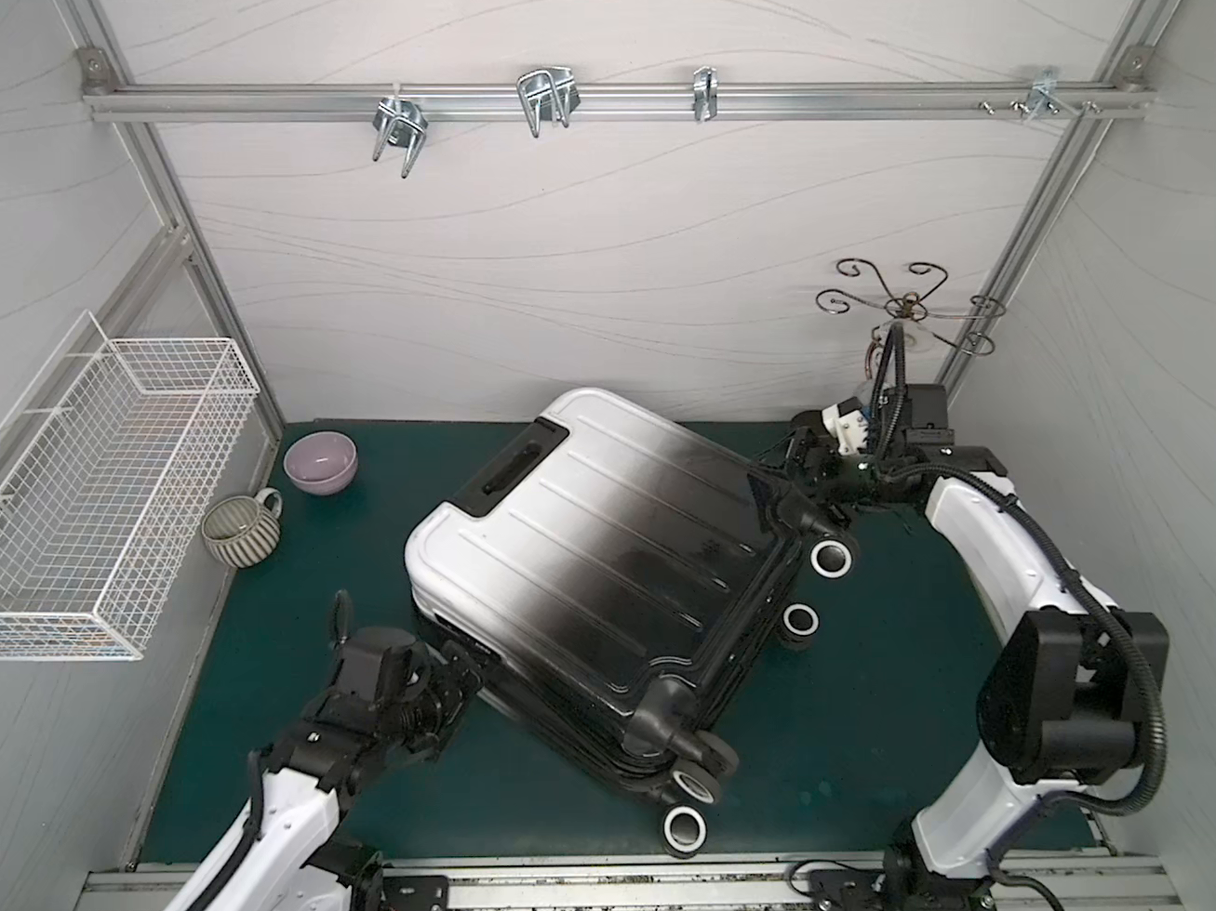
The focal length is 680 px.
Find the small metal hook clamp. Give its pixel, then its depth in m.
(705, 103), 0.796 m
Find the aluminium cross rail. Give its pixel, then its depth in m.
(101, 102), 0.784 m
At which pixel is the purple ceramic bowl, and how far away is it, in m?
(320, 462), 1.142 m
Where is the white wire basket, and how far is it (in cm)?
(65, 531), 69.6 cm
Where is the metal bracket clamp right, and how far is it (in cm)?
(1046, 94), 78.3 cm
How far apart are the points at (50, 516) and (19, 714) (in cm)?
20.0
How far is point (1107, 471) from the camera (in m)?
0.849
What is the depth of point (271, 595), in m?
1.039
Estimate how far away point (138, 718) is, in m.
0.867
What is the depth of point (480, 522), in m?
0.823
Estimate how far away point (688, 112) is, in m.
0.809
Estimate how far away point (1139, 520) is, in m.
0.813
